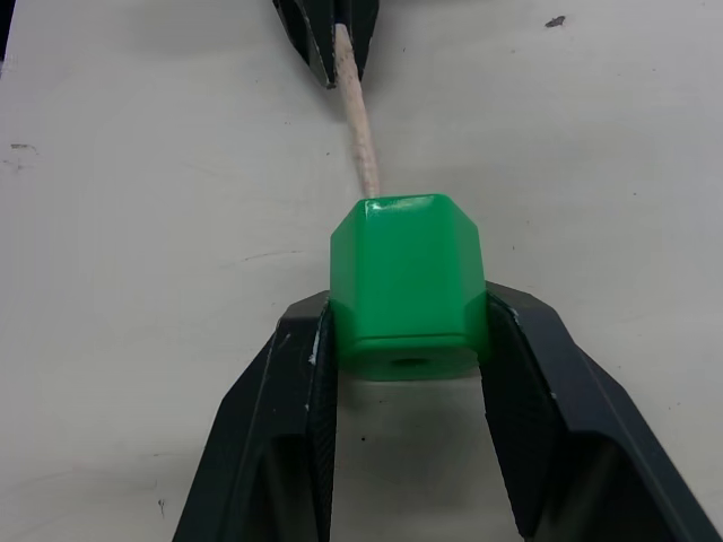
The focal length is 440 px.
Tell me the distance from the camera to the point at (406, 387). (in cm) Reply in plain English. Roughly 9.6 centimetres.
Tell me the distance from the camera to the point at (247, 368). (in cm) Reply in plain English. Roughly 6.8 centimetres.
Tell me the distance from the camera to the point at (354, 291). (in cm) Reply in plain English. Roughly 8.1 centimetres.
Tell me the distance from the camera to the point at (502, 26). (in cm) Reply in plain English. Roughly 14.0 centimetres.
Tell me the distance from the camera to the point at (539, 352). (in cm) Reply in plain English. Roughly 6.6 centimetres.
